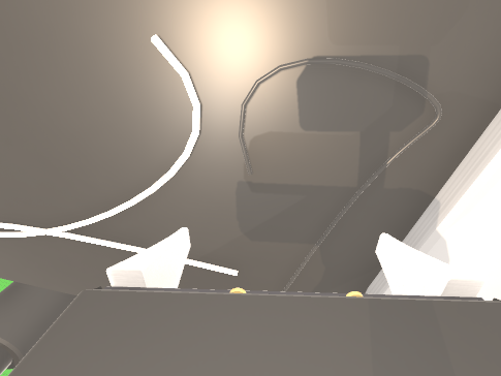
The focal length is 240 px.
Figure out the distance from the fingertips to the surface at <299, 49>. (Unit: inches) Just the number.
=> 4.4
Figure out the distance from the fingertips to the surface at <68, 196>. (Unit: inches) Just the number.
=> 7.8
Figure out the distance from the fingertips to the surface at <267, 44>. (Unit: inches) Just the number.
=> 4.5
